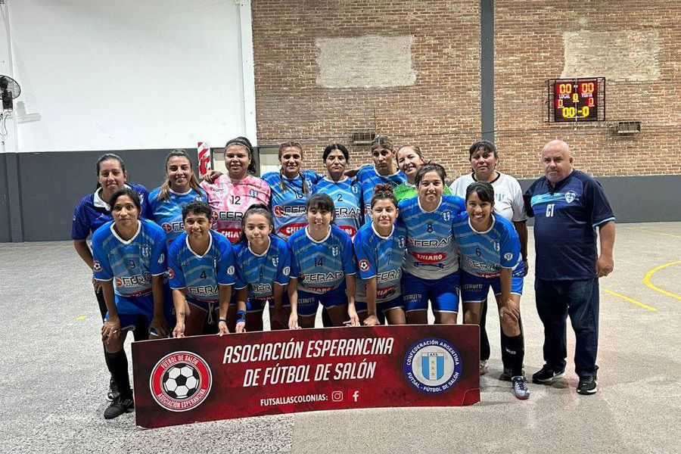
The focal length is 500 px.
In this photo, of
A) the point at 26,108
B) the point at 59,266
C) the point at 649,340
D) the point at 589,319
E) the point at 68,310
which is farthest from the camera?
the point at 26,108

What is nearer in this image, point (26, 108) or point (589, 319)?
point (589, 319)

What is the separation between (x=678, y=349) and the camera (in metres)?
4.57

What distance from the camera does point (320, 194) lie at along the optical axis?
12.3ft

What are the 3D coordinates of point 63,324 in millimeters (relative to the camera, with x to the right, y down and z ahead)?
(-3281, 1162, 5910)

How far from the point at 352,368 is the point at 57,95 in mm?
13192

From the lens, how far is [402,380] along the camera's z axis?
3.48 m

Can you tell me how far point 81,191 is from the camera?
13.6 meters

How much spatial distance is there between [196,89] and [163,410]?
1160cm

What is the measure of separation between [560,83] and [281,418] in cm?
1294

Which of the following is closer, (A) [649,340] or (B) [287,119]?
(A) [649,340]

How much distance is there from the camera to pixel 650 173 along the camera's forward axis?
13.8 meters

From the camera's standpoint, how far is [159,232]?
3.53 meters

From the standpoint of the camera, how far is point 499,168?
45.3 ft

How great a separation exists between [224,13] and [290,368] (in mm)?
12333

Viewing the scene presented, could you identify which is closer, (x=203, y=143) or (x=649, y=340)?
(x=649, y=340)

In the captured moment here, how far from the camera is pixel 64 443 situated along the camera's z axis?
3141 millimetres

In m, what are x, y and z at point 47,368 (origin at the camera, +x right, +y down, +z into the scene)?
(-2.69, 1.29, 4.56)

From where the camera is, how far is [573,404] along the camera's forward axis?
350 centimetres

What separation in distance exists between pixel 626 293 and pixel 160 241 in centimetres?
607

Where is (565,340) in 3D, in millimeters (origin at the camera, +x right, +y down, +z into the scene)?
(1761, 885, 3896)

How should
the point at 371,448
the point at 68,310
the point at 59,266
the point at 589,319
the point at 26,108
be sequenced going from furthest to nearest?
the point at 26,108 > the point at 59,266 > the point at 68,310 > the point at 589,319 > the point at 371,448

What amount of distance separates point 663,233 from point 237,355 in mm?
12216
